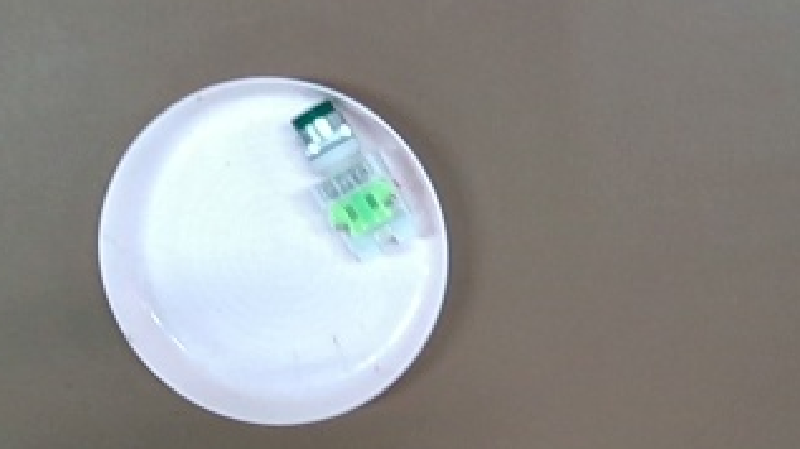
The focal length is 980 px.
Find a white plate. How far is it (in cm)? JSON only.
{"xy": [241, 301], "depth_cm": 53.4}
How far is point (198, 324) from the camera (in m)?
0.537
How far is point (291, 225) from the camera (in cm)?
52.8
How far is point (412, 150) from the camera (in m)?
0.503
